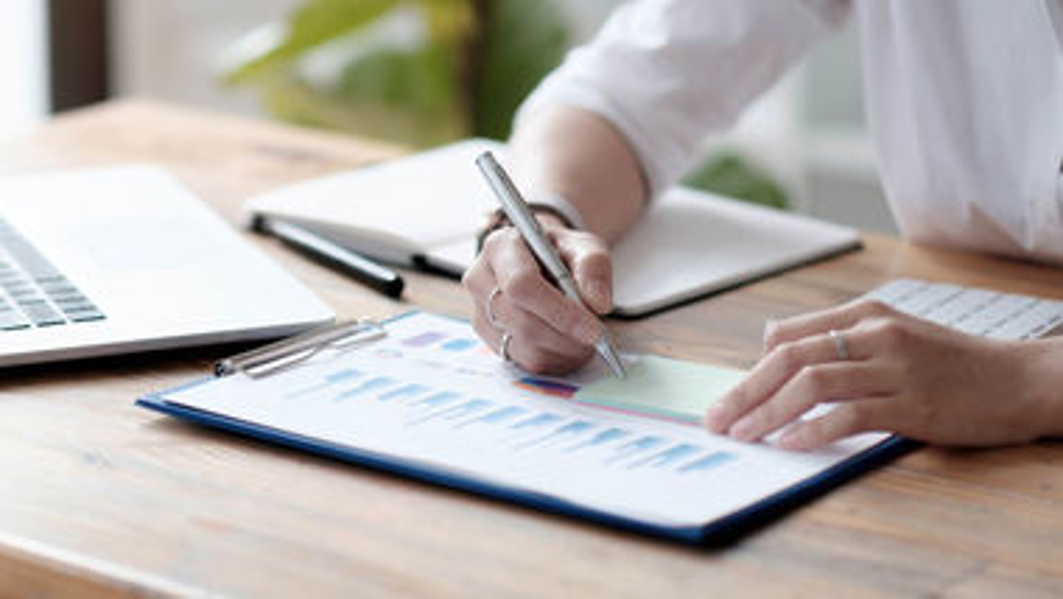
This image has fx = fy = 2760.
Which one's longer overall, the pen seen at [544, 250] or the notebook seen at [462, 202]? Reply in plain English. The notebook is larger.
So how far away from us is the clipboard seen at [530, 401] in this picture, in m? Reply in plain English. It's 1.3 meters away.
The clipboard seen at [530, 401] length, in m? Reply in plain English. I'd say 0.3 meters.
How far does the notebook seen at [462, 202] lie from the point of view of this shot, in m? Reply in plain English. About 1.7 meters.
